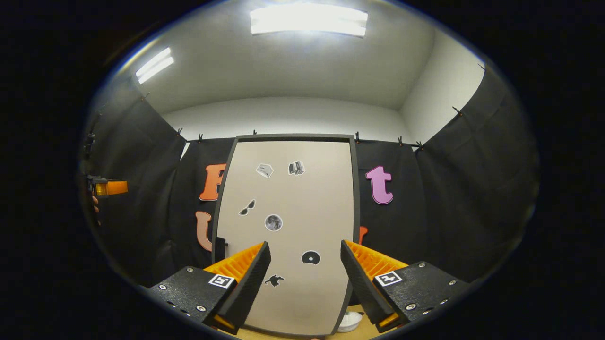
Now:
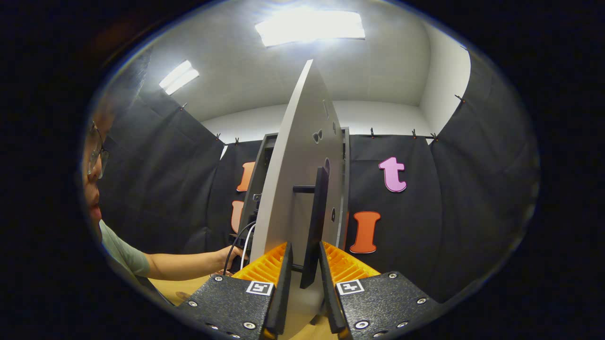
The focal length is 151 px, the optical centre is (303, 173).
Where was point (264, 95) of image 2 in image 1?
[236, 86]
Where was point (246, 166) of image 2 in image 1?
[209, 169]
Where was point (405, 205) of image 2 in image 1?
[391, 218]
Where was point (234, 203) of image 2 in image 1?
[198, 214]
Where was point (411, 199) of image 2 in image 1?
[397, 212]
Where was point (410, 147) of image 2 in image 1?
[396, 156]
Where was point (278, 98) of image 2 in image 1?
[250, 91]
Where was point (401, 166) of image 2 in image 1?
[389, 176]
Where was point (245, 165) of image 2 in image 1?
[208, 168]
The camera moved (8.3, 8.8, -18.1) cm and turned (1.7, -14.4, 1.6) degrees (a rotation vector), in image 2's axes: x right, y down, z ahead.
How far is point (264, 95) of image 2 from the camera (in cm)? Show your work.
In image 1: (236, 86)
Lens distortion: too large to triangulate
Estimated depth ≈ 216.0 cm
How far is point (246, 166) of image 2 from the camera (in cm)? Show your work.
In image 1: (209, 169)
Lens distortion: too large to triangulate
Estimated depth ≈ 128.4 cm
